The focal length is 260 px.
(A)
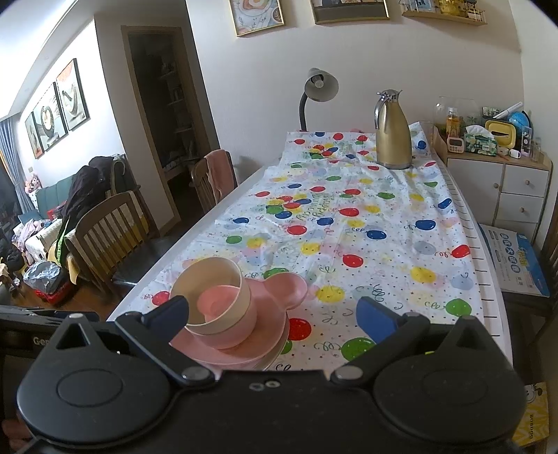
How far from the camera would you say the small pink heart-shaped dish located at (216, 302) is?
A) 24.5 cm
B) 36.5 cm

B

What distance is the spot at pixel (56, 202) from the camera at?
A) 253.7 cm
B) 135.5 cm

A

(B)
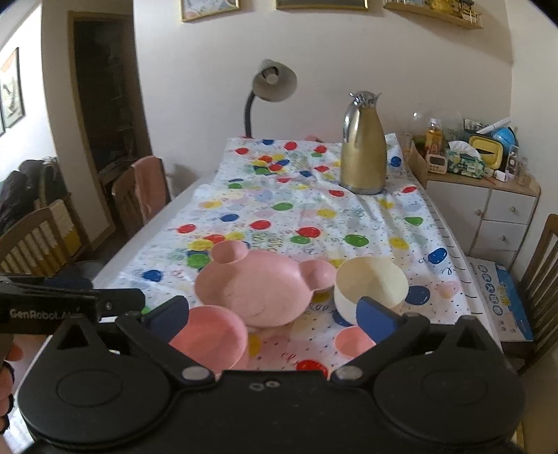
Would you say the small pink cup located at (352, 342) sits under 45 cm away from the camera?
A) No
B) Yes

B

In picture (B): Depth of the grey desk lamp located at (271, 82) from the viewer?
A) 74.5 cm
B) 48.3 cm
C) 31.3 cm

A

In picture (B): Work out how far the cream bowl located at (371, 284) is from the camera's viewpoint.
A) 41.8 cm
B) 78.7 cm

A

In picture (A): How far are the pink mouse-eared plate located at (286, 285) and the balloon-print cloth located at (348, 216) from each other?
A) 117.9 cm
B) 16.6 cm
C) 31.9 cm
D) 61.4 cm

C

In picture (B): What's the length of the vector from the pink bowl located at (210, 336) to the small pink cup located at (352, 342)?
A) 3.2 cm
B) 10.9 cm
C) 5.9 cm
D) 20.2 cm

D

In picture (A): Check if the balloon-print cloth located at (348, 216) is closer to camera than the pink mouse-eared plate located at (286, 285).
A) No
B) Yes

A

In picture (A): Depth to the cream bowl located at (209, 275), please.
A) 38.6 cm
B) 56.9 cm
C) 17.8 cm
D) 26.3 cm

A

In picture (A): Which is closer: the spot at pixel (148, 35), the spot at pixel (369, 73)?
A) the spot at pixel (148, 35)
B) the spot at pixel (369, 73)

B

